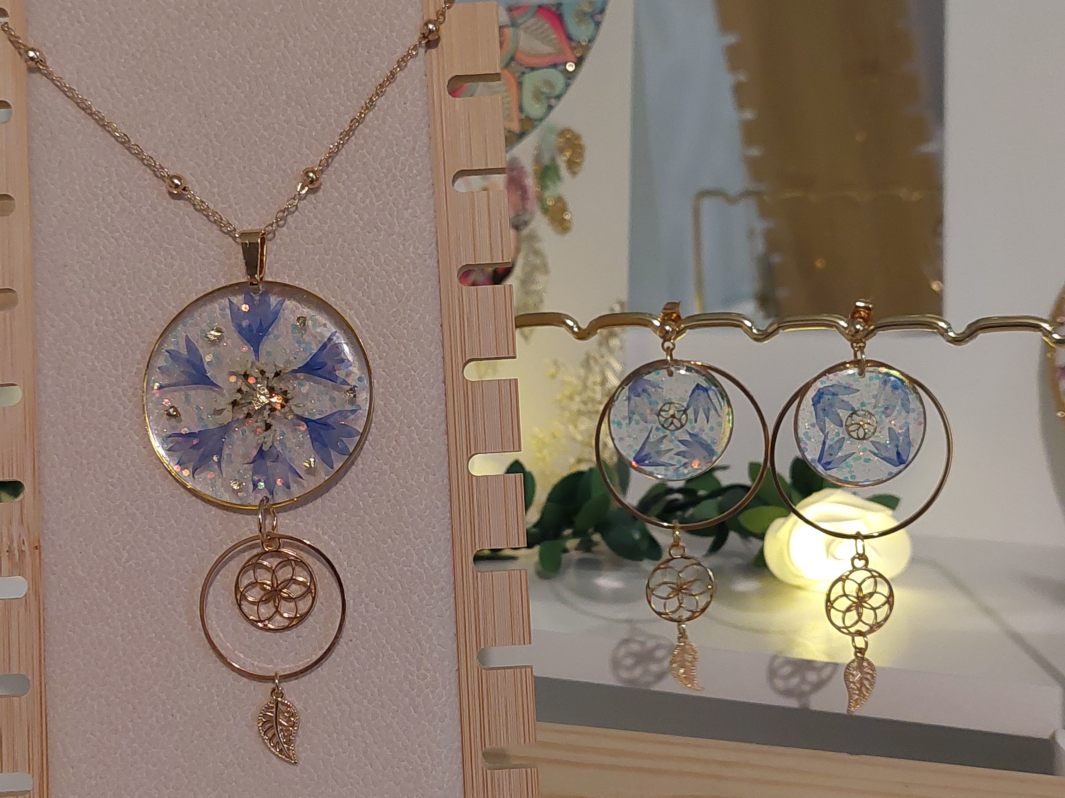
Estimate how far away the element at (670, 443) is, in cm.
15.0
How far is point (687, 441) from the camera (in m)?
0.145
